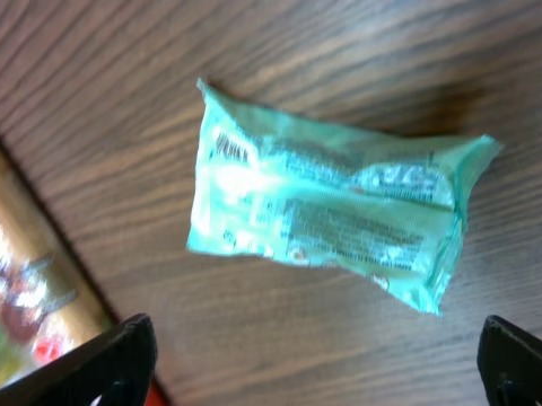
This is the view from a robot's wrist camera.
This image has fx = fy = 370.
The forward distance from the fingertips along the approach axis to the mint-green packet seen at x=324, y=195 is 7.1 centimetres.
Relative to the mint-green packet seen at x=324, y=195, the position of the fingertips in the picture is lower.
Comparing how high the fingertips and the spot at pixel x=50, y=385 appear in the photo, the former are higher.
